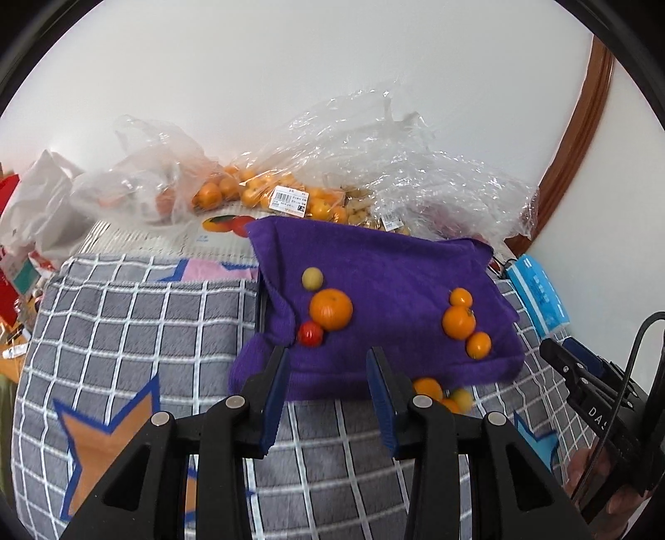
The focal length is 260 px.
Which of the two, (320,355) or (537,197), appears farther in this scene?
(537,197)

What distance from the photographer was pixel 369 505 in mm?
148

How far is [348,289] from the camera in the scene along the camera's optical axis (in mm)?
296

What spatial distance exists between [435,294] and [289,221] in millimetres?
214

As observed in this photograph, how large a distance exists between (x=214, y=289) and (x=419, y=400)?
0.23 metres

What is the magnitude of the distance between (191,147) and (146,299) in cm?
18.8

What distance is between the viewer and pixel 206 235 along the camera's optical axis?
0.30 meters

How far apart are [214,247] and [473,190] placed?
358mm

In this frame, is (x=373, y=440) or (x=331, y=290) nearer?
(x=373, y=440)

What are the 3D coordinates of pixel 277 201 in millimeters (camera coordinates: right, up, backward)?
(-73, 126, -352)

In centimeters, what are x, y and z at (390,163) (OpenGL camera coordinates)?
(9.8, 19.5, -35.6)

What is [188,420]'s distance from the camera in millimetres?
69

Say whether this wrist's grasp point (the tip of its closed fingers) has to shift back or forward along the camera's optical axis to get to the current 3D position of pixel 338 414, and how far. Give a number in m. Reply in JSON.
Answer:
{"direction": "forward", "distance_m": 0.072}

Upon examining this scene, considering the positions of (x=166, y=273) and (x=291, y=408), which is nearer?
(x=291, y=408)

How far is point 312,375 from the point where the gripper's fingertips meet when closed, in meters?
0.07

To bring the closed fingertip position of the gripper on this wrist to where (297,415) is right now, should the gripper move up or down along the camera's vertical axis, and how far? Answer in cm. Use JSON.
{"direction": "down", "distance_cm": 7.0}

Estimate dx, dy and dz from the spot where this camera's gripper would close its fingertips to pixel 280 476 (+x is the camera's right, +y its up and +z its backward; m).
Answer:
(-0.036, -0.109, -0.024)

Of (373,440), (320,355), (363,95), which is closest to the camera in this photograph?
(373,440)

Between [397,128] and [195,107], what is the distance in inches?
13.12

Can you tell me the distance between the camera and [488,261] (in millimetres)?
396

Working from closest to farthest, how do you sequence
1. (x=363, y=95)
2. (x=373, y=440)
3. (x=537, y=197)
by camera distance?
(x=373, y=440) < (x=363, y=95) < (x=537, y=197)

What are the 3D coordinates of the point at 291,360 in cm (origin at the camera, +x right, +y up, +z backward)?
(-3.2, -6.4, -22.1)

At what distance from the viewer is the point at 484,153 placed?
413 mm

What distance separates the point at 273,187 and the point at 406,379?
1.114ft

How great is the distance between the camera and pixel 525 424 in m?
0.22

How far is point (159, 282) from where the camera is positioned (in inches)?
9.35

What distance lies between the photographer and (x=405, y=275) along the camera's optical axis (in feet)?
1.12
